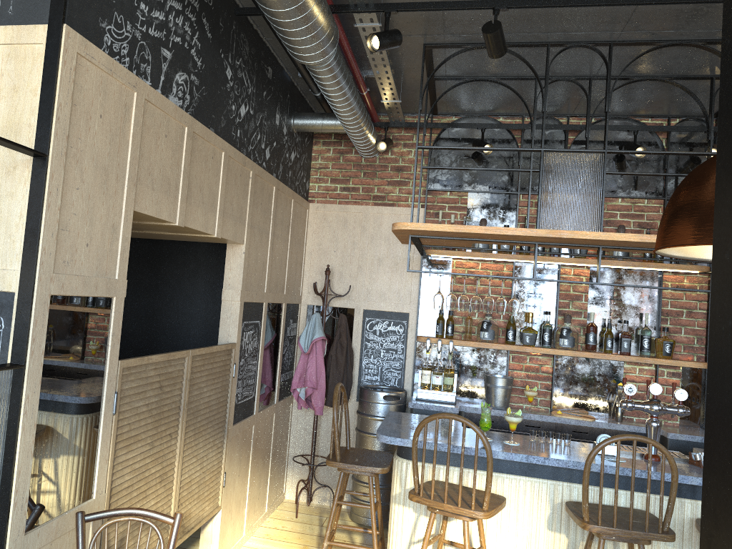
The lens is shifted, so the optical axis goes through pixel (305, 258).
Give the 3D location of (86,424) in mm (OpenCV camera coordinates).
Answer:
(-811, 613, 2325)

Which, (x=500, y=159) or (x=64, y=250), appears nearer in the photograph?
(x=64, y=250)

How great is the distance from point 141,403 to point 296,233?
260 cm

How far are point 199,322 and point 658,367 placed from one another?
138 inches

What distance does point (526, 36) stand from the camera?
12.0 ft

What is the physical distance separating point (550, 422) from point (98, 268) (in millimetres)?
3680

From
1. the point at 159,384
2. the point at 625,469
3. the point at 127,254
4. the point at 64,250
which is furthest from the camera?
the point at 625,469

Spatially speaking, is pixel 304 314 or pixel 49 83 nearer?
pixel 49 83

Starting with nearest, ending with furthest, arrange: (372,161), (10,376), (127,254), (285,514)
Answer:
(10,376), (127,254), (285,514), (372,161)

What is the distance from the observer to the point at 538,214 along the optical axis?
365 cm

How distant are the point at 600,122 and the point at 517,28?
5.99 feet

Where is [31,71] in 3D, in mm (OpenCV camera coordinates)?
(-901, -613, 2064)

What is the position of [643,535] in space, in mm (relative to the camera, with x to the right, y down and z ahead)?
(1549, 1271, 2892)

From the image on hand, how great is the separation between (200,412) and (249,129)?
1.71m

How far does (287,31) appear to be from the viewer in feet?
9.33

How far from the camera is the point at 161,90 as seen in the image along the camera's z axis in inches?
108

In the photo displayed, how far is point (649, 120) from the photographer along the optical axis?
16.1 feet

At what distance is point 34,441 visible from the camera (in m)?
2.03

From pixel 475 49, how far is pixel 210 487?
305 cm

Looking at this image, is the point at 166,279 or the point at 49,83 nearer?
the point at 49,83

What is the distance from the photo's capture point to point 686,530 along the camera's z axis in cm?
322

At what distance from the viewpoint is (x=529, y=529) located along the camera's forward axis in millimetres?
3391

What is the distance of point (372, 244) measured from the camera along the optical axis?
5325 mm
